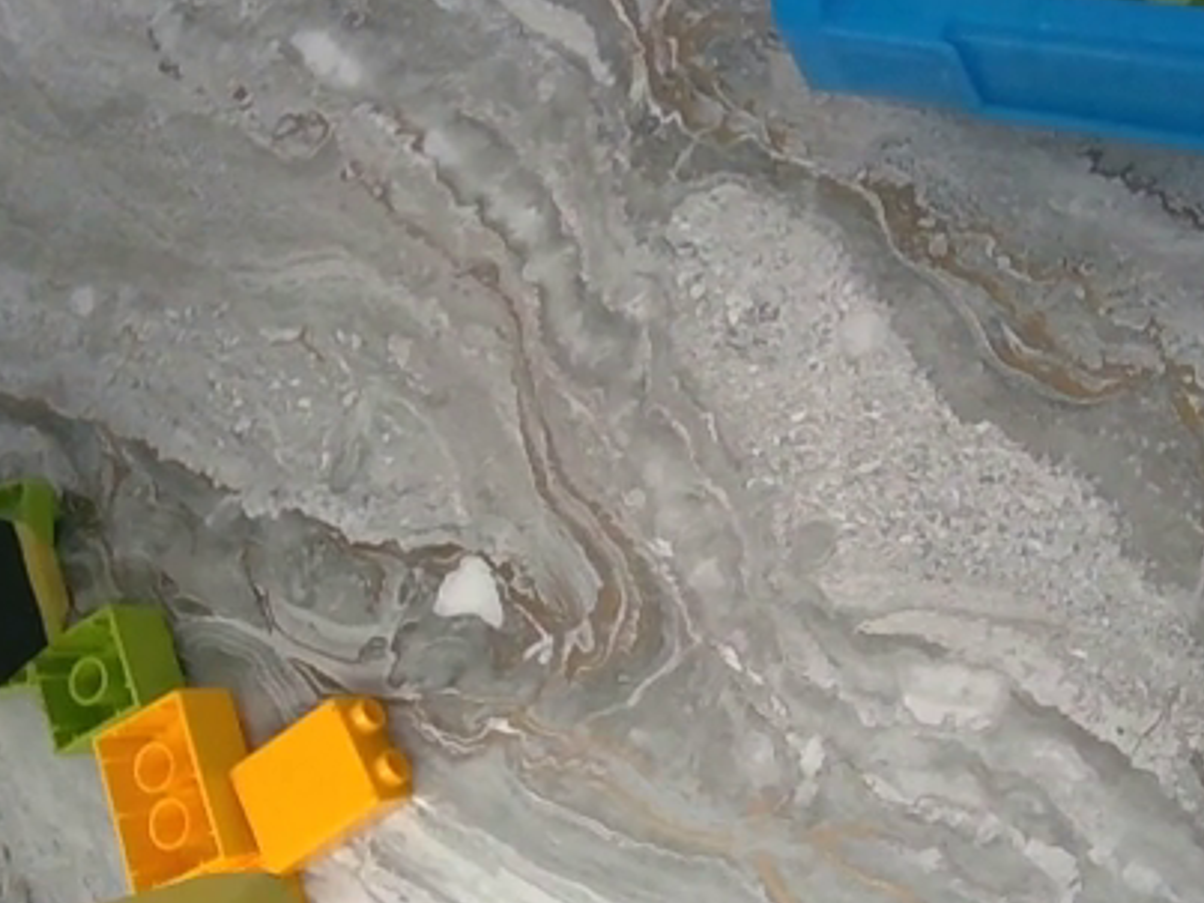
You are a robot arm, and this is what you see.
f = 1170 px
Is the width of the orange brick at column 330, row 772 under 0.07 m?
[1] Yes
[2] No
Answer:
1
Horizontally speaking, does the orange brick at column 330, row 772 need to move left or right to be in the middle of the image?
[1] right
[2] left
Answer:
1
